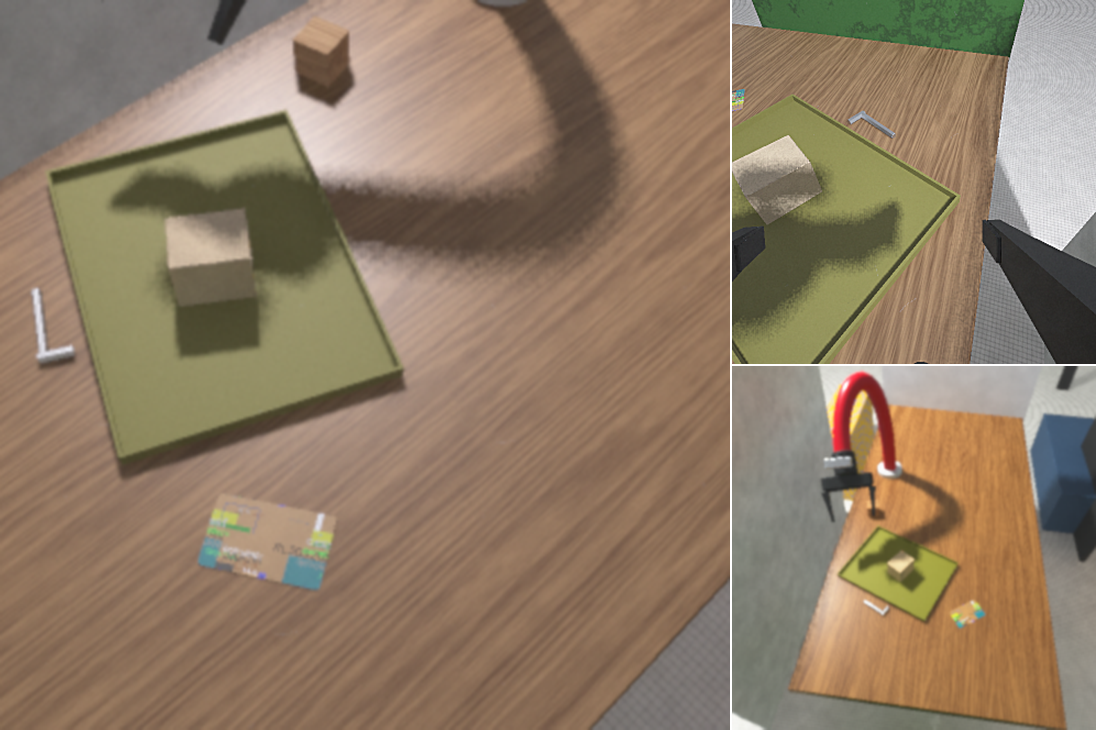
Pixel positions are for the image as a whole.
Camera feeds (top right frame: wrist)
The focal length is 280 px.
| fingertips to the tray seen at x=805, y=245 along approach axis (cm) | 12 |
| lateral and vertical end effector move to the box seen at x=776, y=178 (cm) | 10 left and 0 up |
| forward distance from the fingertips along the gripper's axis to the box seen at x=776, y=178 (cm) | 12 |
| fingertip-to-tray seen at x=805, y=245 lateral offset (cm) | 8 left |
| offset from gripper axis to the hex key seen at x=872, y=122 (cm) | 3 left and 5 up |
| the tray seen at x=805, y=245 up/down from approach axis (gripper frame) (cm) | 6 down |
